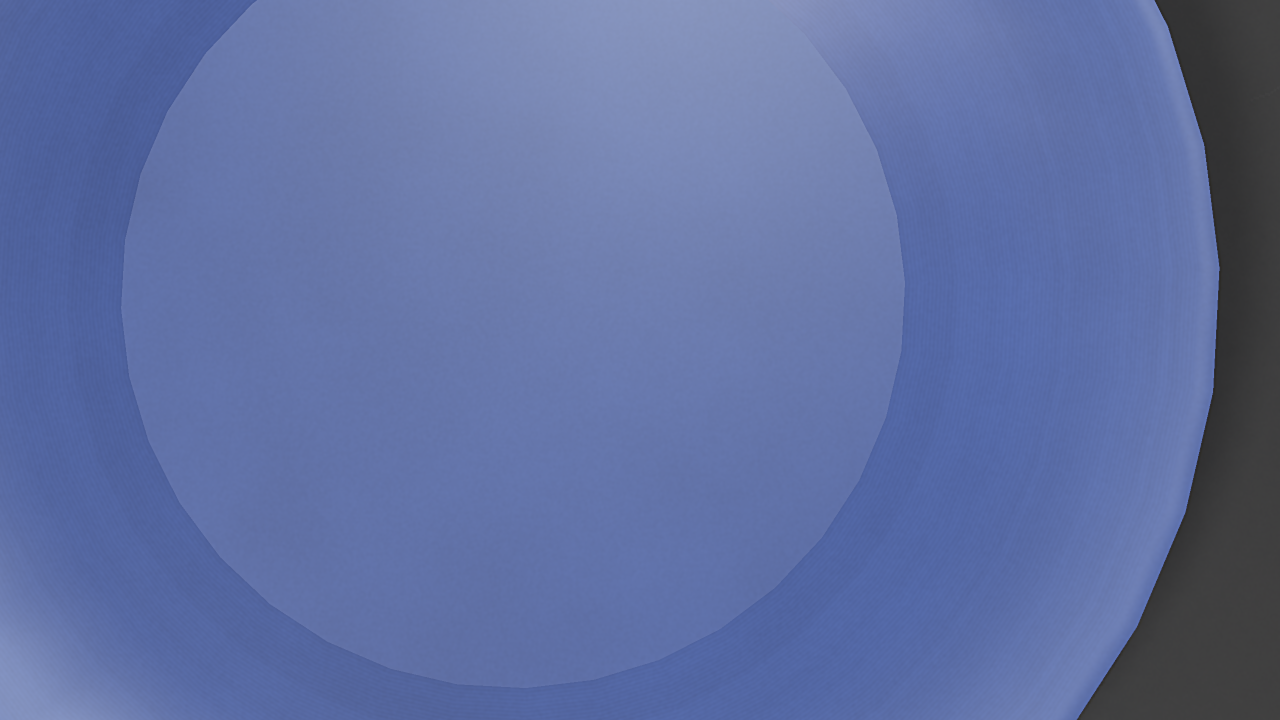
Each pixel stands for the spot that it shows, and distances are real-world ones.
| distance between the spot at pixel x=1189, y=27 and the spot at pixel x=1002, y=415 | 6.6 cm |
| range to the spot at pixel x=1189, y=27 | 47.4 cm |
| viewer distance to the spot at pixel x=827, y=438 | 46.8 cm |
